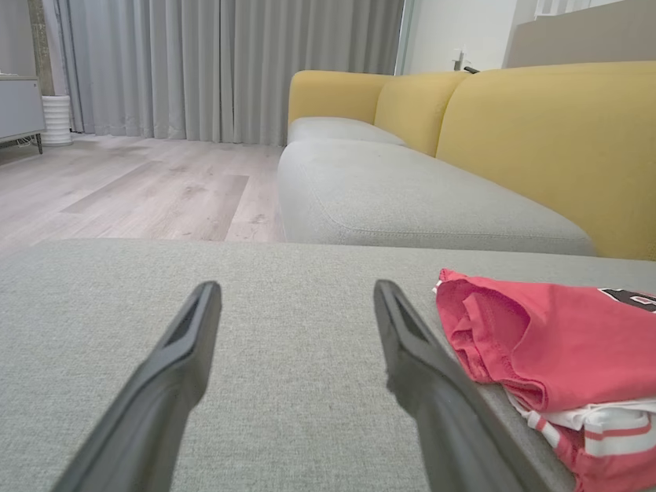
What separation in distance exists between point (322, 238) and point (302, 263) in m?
0.317

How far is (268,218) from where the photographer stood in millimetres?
1718

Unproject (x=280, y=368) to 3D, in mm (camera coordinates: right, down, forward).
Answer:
(-32, 82, 251)

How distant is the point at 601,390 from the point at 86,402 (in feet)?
0.962

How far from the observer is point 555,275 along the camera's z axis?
444 mm

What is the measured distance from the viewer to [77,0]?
123.59 inches

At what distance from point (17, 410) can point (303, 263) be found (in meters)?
0.272

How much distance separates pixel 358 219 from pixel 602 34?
1.170m

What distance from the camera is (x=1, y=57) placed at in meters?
2.484

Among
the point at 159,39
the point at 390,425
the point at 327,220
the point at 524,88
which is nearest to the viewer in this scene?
the point at 390,425

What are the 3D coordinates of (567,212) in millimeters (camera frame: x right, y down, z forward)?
(549, -76, 922)

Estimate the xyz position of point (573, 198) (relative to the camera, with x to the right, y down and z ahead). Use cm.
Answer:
(55.3, -10.7, 90.9)

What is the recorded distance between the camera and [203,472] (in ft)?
0.591

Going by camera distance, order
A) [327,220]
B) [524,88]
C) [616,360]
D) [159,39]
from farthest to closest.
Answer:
1. [159,39]
2. [524,88]
3. [327,220]
4. [616,360]

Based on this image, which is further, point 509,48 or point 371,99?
point 371,99

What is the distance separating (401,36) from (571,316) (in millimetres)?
3747

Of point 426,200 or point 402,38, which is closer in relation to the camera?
point 426,200

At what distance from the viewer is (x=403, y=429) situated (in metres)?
0.218

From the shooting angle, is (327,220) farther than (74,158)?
No

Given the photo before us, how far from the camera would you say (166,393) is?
0.067 meters

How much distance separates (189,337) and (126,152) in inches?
125.96

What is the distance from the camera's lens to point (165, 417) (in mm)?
64

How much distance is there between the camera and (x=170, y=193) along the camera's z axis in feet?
6.260
